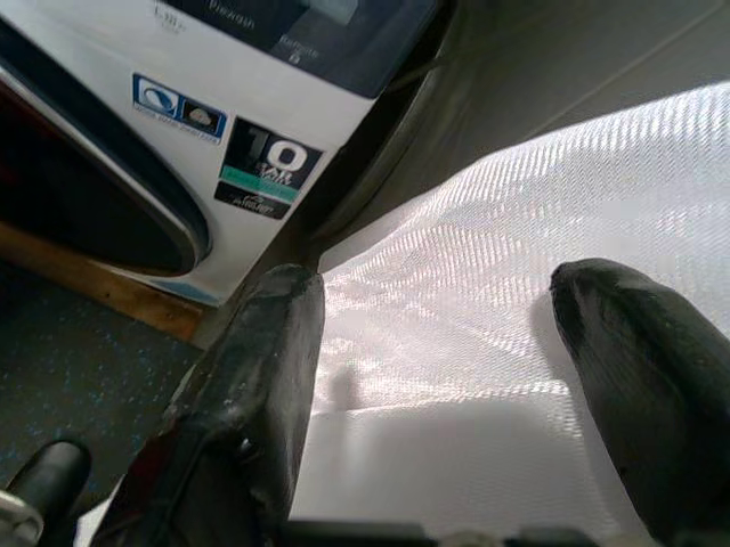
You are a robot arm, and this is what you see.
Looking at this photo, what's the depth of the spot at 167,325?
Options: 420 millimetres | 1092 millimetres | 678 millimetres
678 millimetres
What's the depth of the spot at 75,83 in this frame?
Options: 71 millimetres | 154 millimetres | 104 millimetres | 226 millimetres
226 millimetres
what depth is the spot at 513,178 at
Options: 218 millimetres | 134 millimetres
134 millimetres
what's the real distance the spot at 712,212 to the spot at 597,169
28 millimetres
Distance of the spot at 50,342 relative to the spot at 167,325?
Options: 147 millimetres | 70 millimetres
147 millimetres
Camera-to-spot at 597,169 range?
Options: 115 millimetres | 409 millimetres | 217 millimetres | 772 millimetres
115 millimetres
